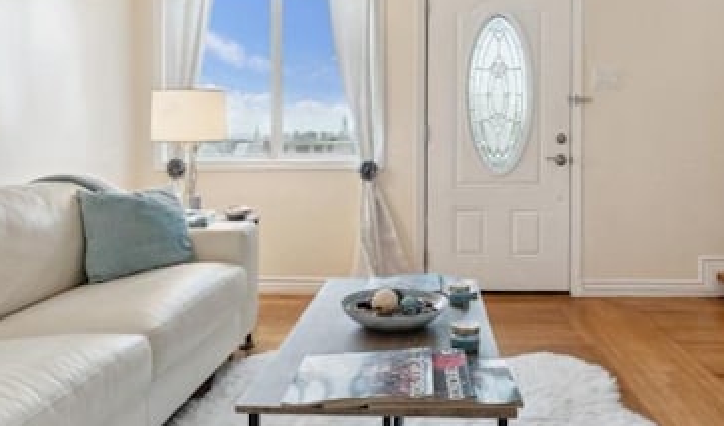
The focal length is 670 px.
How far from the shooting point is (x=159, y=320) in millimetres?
2188

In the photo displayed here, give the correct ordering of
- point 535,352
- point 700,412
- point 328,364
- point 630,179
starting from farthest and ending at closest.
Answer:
point 630,179
point 535,352
point 700,412
point 328,364

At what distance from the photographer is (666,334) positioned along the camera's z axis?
3.46m

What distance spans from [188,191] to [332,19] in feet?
4.73

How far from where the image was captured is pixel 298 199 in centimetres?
444

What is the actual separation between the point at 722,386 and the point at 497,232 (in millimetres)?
1813

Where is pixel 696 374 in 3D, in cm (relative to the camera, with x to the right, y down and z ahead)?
(146, 70, 287)

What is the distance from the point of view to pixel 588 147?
4196mm

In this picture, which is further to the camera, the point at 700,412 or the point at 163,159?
the point at 163,159

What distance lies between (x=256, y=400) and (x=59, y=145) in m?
2.74

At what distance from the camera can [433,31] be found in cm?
424

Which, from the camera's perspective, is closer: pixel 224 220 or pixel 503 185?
pixel 224 220

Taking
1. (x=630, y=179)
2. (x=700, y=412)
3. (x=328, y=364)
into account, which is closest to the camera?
(x=328, y=364)

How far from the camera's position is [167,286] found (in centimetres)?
250

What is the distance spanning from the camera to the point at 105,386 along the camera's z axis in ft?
5.97

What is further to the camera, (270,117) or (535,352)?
(270,117)

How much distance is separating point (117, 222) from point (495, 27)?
2655mm

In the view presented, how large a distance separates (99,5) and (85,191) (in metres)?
1.58

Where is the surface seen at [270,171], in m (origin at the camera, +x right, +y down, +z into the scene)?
(-0.60, -0.28, 4.45)

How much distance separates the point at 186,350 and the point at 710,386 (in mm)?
2087

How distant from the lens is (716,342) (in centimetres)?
331

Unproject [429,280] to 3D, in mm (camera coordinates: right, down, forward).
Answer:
(252, 244, 2462)

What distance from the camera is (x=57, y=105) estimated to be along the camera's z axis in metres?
3.59
